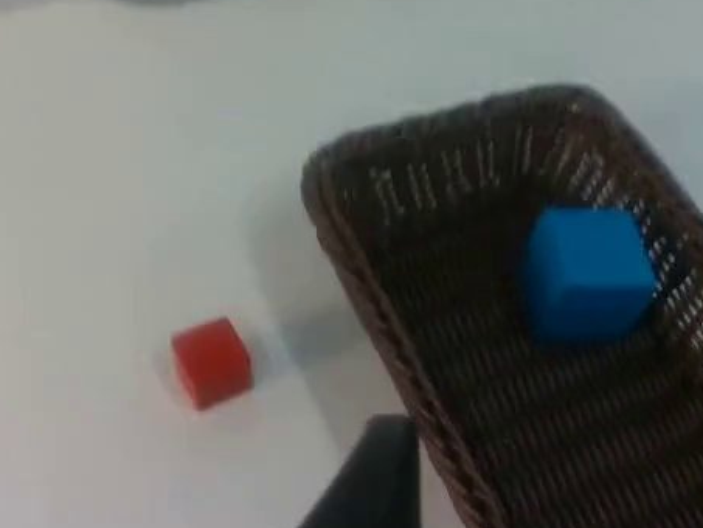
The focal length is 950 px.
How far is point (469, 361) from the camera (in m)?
0.491
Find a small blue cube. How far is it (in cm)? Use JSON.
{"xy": [587, 266], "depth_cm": 46.5}
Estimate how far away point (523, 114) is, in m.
0.535
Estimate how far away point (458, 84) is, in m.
0.637
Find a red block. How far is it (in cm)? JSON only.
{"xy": [211, 354], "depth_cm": 45.2}
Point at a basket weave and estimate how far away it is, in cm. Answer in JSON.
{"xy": [694, 444], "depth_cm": 47.6}
